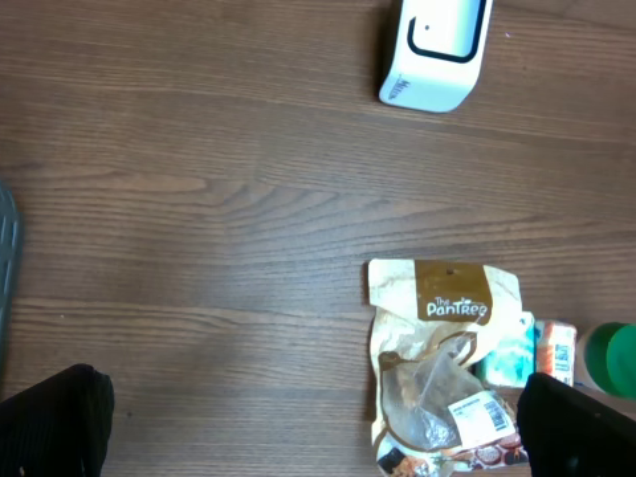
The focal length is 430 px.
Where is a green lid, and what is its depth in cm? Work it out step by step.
Location: (624, 349)
Edges: (621, 397), (631, 325)
Apparent span = sqrt((631 - 621)**2 + (397 - 325)**2) = 73 px
Physical span ~ 6.4 cm
Distance = focal length * physical span / apparent span = 430 * 6.4 / 73 = 37.7 cm
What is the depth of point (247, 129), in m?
0.436
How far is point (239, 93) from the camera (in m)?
0.441
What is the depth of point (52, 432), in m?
0.078
